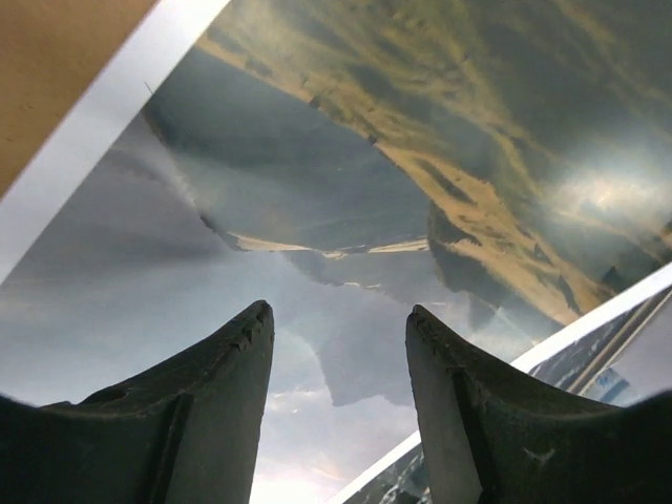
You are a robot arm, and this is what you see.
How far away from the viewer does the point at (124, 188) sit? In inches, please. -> 4.9 in
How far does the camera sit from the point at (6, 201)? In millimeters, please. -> 111 mm
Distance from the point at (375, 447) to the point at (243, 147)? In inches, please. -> 11.3 in
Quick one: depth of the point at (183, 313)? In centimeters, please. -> 16.5 cm
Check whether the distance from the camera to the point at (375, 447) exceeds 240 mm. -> yep
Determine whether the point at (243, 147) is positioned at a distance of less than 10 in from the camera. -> yep
